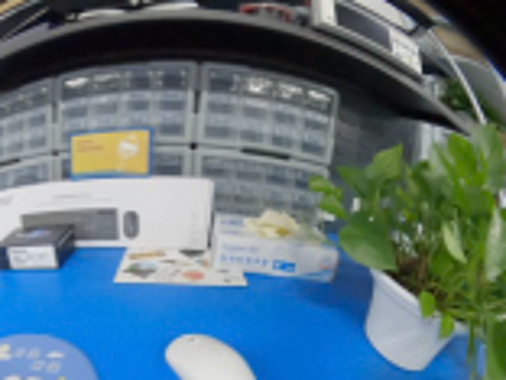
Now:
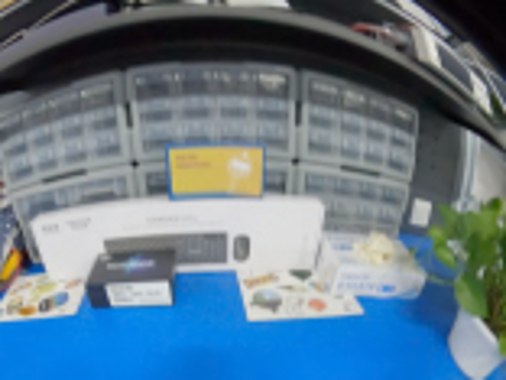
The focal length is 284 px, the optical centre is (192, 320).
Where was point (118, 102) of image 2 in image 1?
[49, 102]
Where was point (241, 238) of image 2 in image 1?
[130, 215]
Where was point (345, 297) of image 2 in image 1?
[231, 271]
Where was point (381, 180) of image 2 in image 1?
[291, 163]
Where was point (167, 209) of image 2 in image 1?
[68, 188]
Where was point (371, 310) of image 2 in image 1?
[263, 286]
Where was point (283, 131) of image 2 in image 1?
[181, 118]
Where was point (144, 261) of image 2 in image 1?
[44, 231]
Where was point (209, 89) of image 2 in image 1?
[118, 86]
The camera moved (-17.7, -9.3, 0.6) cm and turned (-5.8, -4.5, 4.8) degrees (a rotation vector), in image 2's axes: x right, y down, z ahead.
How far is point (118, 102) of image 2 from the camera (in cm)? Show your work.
Match in image 1: (49, 102)
Lens distortion: too large to triangulate
Estimated depth ≈ 35.5 cm
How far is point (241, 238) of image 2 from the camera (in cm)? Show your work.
Match in image 1: (130, 215)
Lens distortion: too large to triangulate
Estimated depth ≈ 46.8 cm
